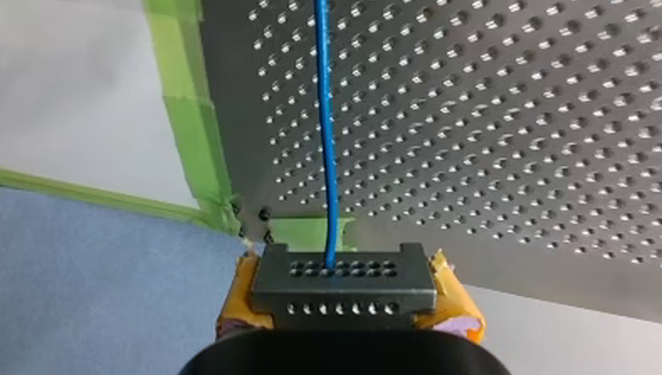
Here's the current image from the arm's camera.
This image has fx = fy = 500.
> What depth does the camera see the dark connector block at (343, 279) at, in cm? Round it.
12 centimeters
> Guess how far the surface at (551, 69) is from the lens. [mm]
302 millimeters
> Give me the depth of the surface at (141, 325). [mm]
629 millimeters
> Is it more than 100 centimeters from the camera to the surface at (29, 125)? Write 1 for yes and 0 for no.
0
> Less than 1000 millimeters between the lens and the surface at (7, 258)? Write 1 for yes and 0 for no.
1
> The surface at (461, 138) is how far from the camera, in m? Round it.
0.35 meters
